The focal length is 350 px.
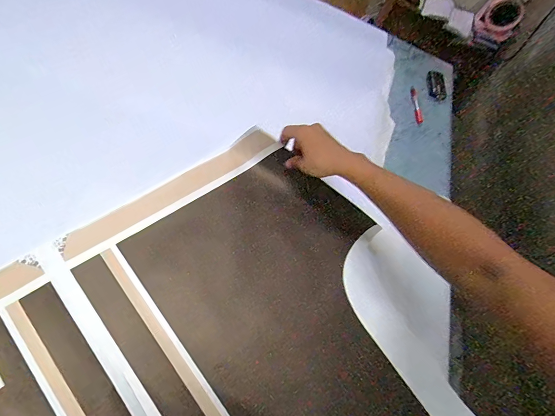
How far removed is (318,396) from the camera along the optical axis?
0.529m

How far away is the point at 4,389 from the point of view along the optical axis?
0.410 m

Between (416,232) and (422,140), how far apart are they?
0.420 meters

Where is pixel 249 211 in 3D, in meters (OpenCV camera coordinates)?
(-0.046, 0.006, 0.578)

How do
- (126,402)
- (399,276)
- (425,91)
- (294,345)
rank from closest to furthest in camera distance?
(126,402) → (294,345) → (399,276) → (425,91)

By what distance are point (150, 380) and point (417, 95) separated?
85.2cm

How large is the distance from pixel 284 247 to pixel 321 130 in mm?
198

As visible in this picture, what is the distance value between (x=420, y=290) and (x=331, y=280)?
0.566 feet

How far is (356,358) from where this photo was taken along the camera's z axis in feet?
1.815

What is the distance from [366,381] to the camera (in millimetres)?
544

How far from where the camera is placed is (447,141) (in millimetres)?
766

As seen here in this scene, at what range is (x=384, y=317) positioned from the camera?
1.906ft

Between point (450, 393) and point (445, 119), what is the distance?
2.047ft

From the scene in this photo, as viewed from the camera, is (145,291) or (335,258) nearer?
(145,291)

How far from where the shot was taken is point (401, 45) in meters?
0.993

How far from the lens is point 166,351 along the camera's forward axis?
0.466m

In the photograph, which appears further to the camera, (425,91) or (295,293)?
(425,91)

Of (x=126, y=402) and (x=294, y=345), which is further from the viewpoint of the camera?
(x=294, y=345)

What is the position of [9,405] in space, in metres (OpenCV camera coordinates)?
(-0.311, 0.230, 0.406)

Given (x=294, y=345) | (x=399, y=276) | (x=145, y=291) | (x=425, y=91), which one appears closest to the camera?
(x=145, y=291)

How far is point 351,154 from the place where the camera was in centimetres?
50.8

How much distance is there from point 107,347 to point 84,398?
0.060m

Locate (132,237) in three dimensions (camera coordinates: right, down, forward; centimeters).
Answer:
(-21.2, 4.3, 51.0)
